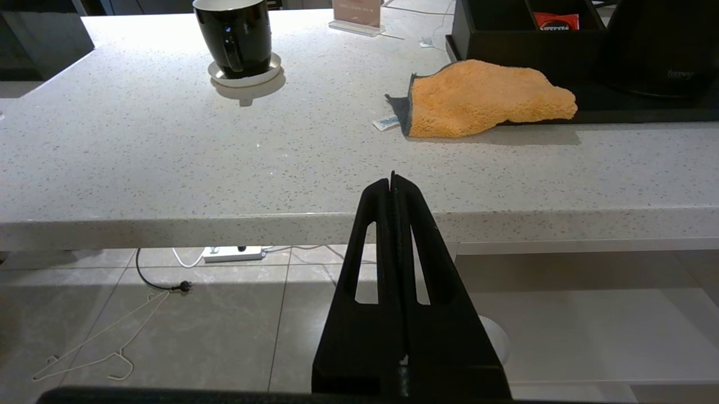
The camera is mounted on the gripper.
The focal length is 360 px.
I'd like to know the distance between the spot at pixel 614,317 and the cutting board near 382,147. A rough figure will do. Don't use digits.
Not in this picture

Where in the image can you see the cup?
236,36

